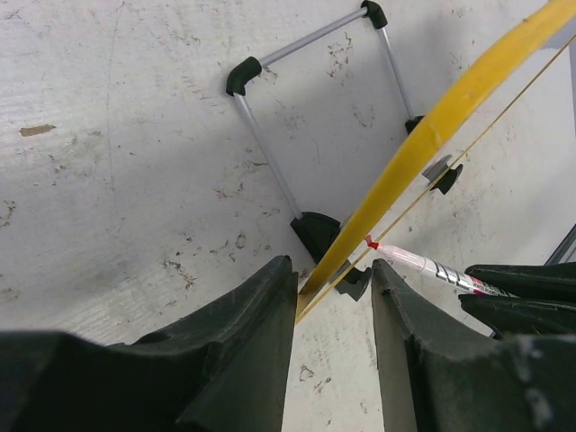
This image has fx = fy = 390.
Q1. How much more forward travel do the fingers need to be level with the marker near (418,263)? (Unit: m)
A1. 0.038 metres.

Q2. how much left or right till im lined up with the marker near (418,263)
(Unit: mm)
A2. 46 millimetres right.

